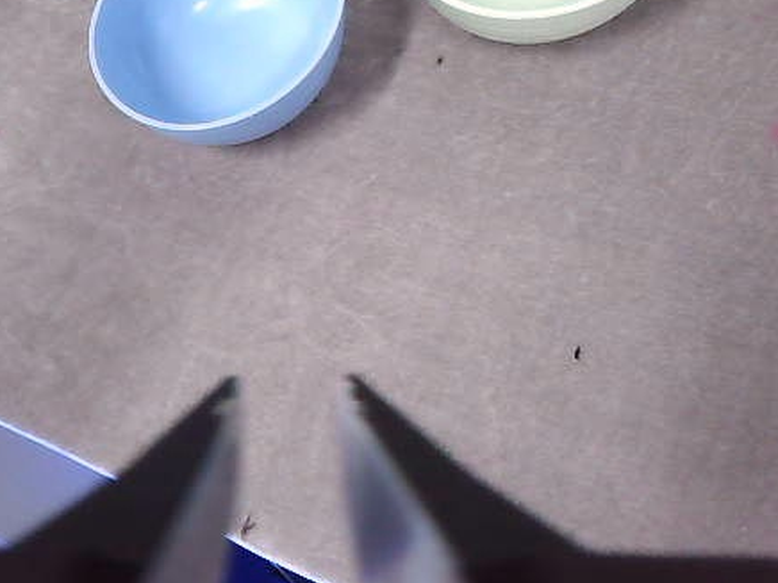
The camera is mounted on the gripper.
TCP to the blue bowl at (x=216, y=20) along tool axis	14.2 in.
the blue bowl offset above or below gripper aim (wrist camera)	Up by 0.9 in.
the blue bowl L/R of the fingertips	Left.
